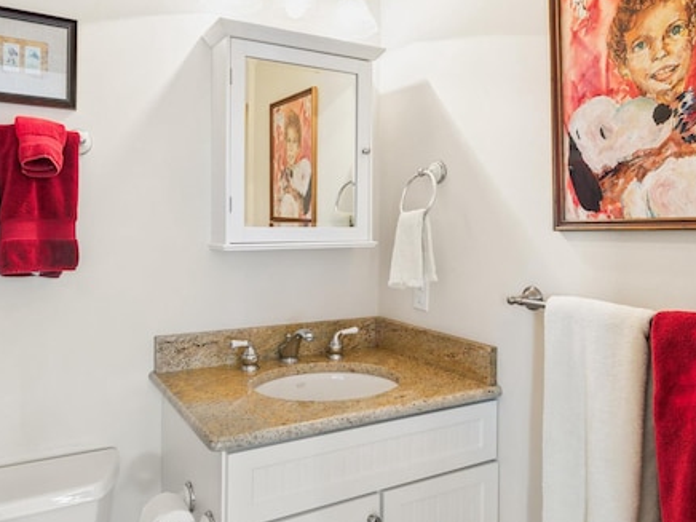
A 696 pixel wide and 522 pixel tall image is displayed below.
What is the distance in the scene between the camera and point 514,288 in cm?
148

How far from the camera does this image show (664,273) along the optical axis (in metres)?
1.17

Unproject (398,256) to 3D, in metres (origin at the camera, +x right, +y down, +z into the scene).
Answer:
(0.15, -0.02, 1.66)

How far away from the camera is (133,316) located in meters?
1.54

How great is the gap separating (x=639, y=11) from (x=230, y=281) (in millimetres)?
1260

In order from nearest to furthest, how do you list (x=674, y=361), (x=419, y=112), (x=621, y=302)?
(x=674, y=361)
(x=621, y=302)
(x=419, y=112)

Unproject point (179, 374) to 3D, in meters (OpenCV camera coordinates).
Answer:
(-0.49, 0.33, 1.59)

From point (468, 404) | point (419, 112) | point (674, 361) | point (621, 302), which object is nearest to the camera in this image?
point (674, 361)

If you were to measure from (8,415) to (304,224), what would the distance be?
3.05 feet

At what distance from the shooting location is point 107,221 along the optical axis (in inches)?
58.5

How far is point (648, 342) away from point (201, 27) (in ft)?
4.68

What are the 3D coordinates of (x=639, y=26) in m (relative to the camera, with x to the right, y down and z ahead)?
(0.61, -0.50, 1.17)

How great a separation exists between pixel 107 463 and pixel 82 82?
101 cm

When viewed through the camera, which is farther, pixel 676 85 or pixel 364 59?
pixel 364 59

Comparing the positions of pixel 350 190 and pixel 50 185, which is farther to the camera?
pixel 350 190

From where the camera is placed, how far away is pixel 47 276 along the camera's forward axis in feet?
4.57

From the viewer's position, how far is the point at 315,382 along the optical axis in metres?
1.71

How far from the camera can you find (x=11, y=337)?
138 centimetres

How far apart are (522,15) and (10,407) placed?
1660 mm

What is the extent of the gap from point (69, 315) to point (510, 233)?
3.93 feet

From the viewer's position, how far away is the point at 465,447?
1484 mm

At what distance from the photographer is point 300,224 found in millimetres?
1656

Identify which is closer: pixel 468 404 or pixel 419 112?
pixel 468 404
